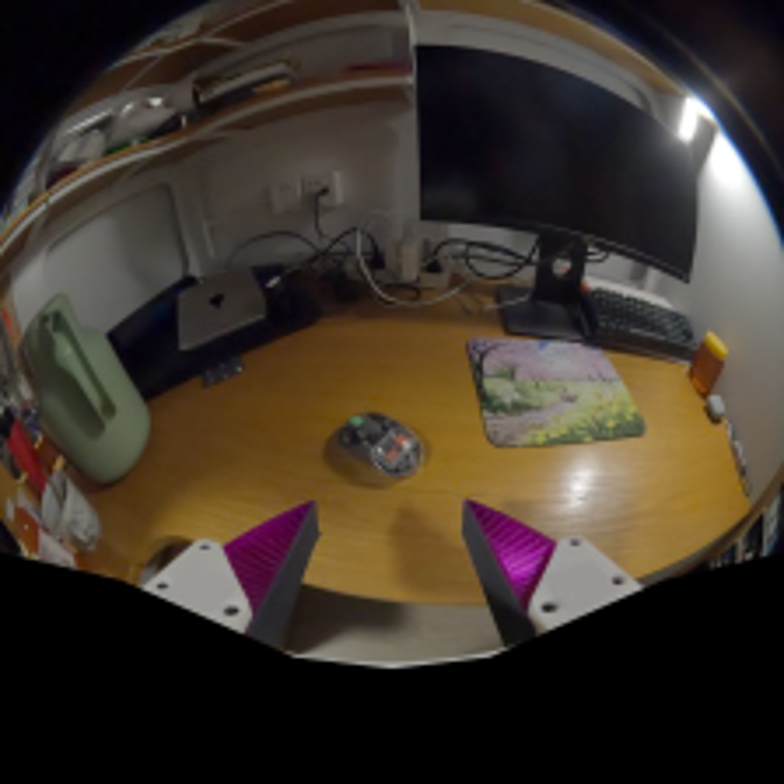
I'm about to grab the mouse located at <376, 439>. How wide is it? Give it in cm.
5.3
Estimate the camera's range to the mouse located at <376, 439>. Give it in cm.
31.9
